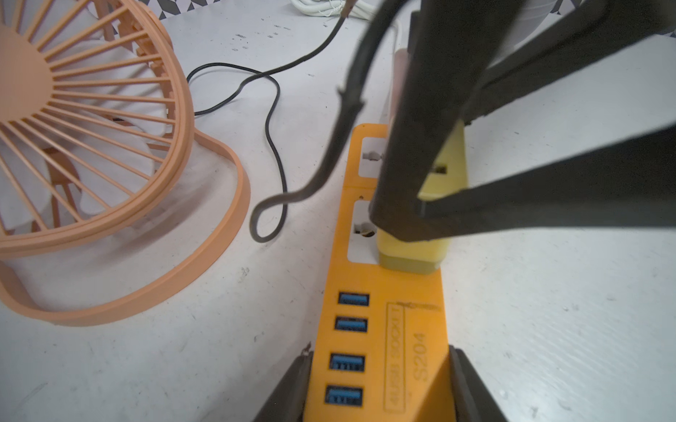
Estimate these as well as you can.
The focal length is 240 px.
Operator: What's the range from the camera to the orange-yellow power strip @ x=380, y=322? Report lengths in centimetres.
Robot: Looking through the camera, the orange-yellow power strip @ x=380, y=322 is about 9.1 cm away.
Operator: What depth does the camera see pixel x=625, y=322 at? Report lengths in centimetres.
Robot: Pixel x=625, y=322 is at a depth of 11.5 cm.
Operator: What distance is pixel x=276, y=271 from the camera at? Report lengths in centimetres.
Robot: The range from the camera to pixel x=276, y=271 is 13.8 cm.
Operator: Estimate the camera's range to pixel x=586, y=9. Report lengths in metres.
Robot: From the lens, pixel x=586, y=9 is about 0.072 m away.
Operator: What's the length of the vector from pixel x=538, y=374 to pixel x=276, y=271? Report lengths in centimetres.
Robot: As the crow flies, pixel x=538, y=374 to pixel x=276, y=271 is 13.3 cm.
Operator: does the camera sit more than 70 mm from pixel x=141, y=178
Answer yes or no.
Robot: Yes.
